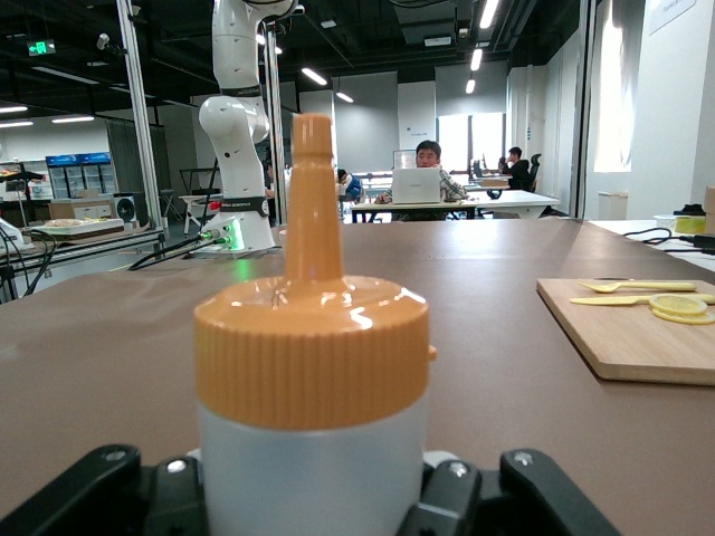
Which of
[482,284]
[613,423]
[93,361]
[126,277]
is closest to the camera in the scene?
[613,423]

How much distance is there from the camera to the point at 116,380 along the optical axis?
0.430 meters

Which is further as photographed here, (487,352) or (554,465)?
(487,352)

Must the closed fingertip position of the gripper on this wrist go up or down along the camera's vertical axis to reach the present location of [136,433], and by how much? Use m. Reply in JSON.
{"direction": "down", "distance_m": 0.068}

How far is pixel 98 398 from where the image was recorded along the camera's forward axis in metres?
0.395

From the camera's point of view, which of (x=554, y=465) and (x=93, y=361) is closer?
(x=554, y=465)

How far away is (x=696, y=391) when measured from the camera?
0.364 meters

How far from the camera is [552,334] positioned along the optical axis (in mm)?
505

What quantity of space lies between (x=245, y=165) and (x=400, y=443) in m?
1.098

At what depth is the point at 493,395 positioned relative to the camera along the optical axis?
0.371 m

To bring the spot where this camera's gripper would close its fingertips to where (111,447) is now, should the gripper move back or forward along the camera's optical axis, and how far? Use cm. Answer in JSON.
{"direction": "back", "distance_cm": 6.0}

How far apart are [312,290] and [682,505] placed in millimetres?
274

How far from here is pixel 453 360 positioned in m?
0.446

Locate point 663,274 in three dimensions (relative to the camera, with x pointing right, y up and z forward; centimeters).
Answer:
(53.4, -0.7, 75.6)

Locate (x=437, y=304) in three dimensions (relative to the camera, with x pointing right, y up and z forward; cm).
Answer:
(11.4, -5.1, 64.1)

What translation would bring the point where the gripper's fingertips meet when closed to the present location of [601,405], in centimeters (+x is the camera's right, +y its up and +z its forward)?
(20.6, -5.1, 18.4)

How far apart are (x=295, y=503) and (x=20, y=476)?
0.314m

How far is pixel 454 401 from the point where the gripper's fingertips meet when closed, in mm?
226

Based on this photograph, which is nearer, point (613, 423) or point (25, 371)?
point (613, 423)

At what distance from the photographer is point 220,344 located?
0.082 meters

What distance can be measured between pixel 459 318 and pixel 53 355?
0.497m

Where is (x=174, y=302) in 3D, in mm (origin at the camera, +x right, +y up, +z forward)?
(-305, -53, 709)

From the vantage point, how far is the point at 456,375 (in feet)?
1.350

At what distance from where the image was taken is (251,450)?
0.271 feet

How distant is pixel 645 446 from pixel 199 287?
0.712 m

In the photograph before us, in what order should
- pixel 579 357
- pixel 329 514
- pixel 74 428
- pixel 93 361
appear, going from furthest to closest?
pixel 93 361 → pixel 579 357 → pixel 74 428 → pixel 329 514

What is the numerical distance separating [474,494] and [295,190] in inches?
3.24
